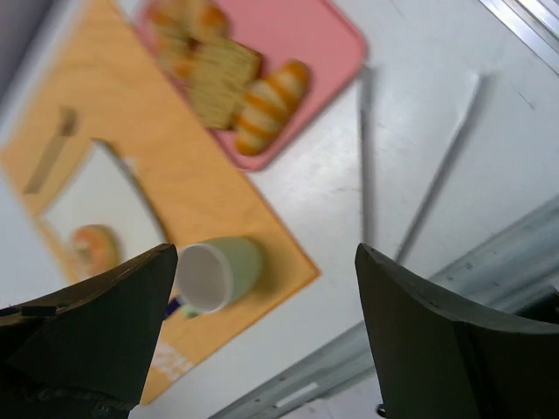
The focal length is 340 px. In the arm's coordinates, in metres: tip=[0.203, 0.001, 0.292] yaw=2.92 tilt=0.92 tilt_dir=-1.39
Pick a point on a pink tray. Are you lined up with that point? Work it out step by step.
Pink tray: at (309, 30)
Spot straight below the gripper: (382, 216)
Error right in the picture: about -0.089 m
Error up in the picture: about 0.221 m
Picture right, in the arm's axes = (cos(yaw), sin(yaw)) = (cos(2.92), sin(2.92)) = (-0.976, 0.220)
Picture up, in the arm's axes = (-sin(yaw), cos(yaw)) = (-0.220, -0.976)
Move = error right * picture right + error up * picture up = -0.089 * (-0.976, 0.220) + 0.221 * (-0.220, -0.976) = (0.038, -0.235) m
Goal = tip + move = (0.203, 0.001) + (0.038, -0.235) = (0.241, -0.234) m
Distance to move = sqrt(0.038^2 + (-0.235)^2) = 0.238 m
Lined up (within 0.02 m)? 0.238 >= 0.02, so no
